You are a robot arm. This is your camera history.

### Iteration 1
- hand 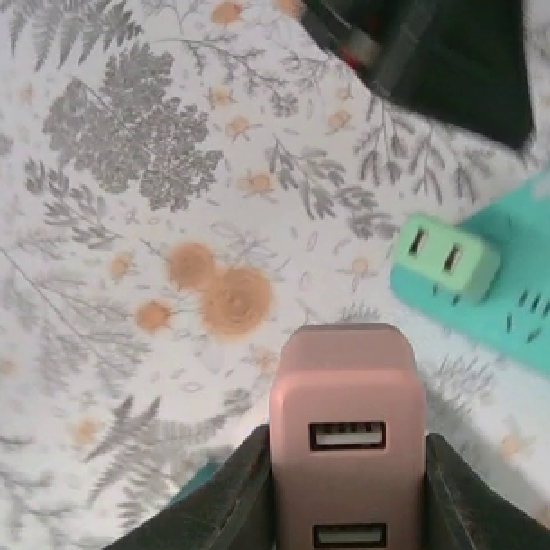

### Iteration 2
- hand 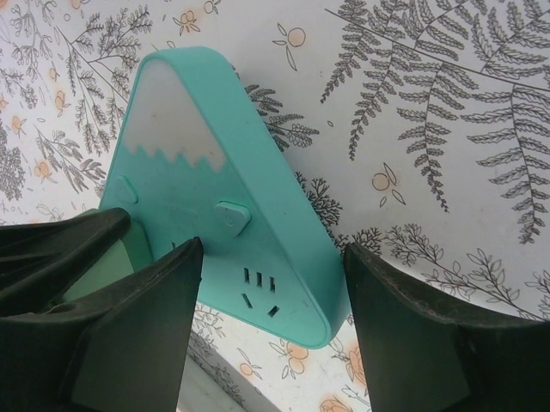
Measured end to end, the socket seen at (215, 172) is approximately 12.1 centimetres.
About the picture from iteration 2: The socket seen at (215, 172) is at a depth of 12.6 centimetres.
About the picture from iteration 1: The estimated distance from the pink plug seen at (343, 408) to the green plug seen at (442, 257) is 20.9 centimetres.
